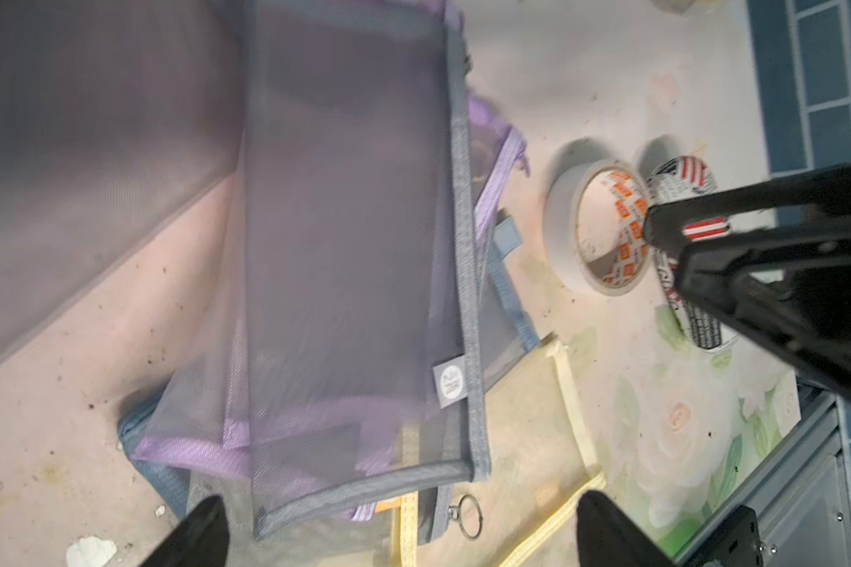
Q1. Which side of the fingers is the tape roll at pixel (x=596, y=208) on, and how far over (mm)? Reply in plain English.
A1. Estimate: 141 mm right.

Q2. Could you estimate how far the tape roll at pixel (x=596, y=208) is from the camera (mm)? Reply in plain English.
A2. Close to 330 mm.

